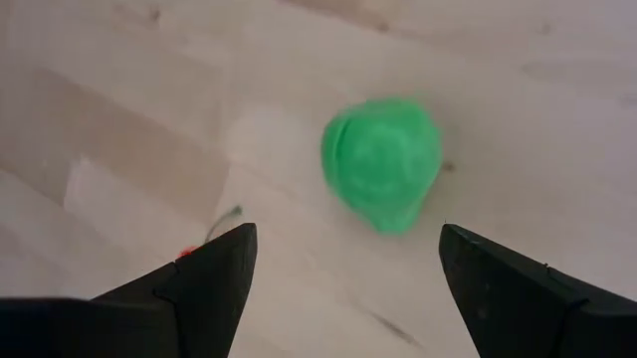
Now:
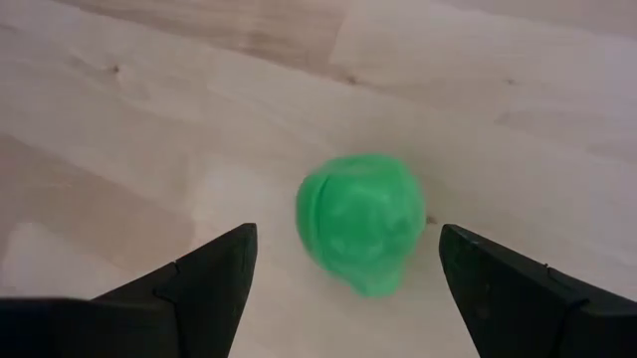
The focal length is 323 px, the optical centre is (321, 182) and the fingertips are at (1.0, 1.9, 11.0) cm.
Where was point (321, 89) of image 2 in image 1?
[354, 36]
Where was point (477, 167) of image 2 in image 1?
[498, 117]
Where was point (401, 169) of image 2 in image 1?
[421, 115]
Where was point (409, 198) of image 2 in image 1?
[426, 143]
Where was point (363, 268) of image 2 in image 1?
[379, 206]
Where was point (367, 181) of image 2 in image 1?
[387, 126]
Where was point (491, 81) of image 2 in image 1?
[523, 28]
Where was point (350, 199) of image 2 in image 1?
[371, 142]
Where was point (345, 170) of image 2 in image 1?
[367, 115]
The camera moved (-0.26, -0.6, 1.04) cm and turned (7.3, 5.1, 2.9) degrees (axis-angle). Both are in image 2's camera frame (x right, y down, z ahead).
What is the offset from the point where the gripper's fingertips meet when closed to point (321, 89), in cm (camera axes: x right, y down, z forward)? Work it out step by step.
Same point in image 1: (354, 36)
Lens distortion: small
Without the rotation = (354, 36) rotated by (-7.3, -5.1, -2.9) degrees = (318, 83)
Shift in y = 83 - 89 = -6 px, too small to triangulate
Estimated depth ≈ 15.8 cm
Right of the camera = (x - centre x) * depth / focal length = (321 - 321) * 15.8 / 323 = 0.0 cm
Down from the camera = (y - centre y) * depth / focal length = (89 - 182) * 15.8 / 323 = -4.5 cm
From the fingertips = (right, down, depth) - fingertips = (0.0, -4.5, 15.8) - (1.0, 1.9, 11.0) = (-1.0, -6.4, 4.8) cm
Between the fingers? no
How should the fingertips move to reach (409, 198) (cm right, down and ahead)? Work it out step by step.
Same point in image 1: (426, 143)
Lens distortion: small
Without the rotation = (426, 143) rotated by (-7.3, -5.1, -2.9) degrees = (393, 180)
Shift in y = 180 - 198 = -18 px
Pixels from centre = 180 - 182 = -2 px
Depth = (focal length * move down - pixels from centre * move ahead) / shift = (323 * (-0.6) - (-2) * 1.04) / (-18) = (-193.8 - (-2.08)) / (-18) = -191.72 / (-18) = 10.7 cm
Right of the camera = (x - centre x) * depth / focal length = (409 - 321) * 10.7 / 323 = 2.9 cm
Down from the camera = (y - centre y) * depth / focal length = (198 - 182) * 10.7 / 323 = 0.5 cm
From the fingertips = (right, down, depth) - fingertips = (2.9, 0.5, 10.7) - (1.0, 1.9, 11.0) = (1.9, -1.4, -0.3) cm
Between the fingers? maybe
